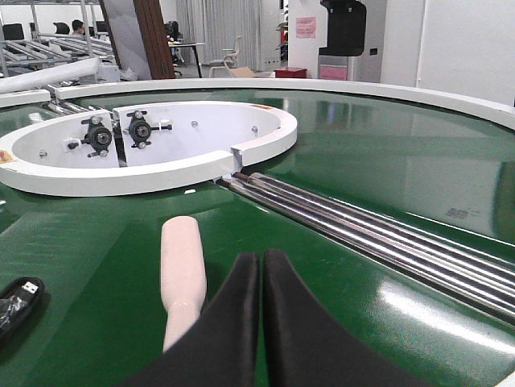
To center on the rollers, the arm must translate right.
The lateral correction needed for the broom is to the left.
Counting only the direction the gripper points, the rollers is ahead of the jaw tips by 33.7 cm.
